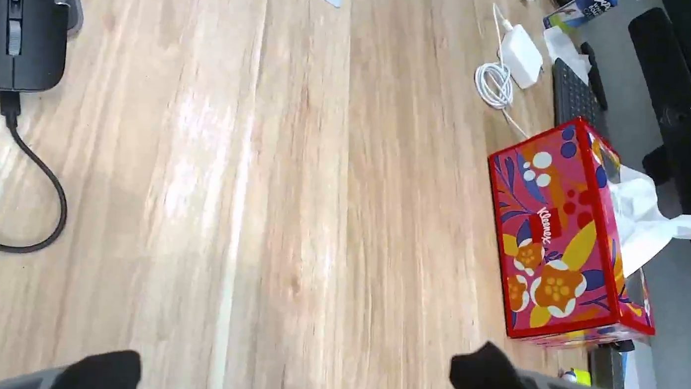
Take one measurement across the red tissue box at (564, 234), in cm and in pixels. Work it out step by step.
Physical size ≈ 12.1 cm
Endpoints: (499, 245), (616, 226)
Size in the image = sqrt((616 - 499)^2 + (245 - 226)^2) = 119 px
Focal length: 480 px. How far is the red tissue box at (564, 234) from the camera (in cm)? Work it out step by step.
Depth = focal length * physical size / size in the image = 480 * 12.1 / 119 = 48.8 cm
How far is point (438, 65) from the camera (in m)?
0.576
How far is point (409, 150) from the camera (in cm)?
48.9
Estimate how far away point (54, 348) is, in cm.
24.7
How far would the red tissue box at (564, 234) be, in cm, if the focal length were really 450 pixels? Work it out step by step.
Depth = focal length * physical size / size in the image = 450 * 12.1 / 119 = 45.8 cm
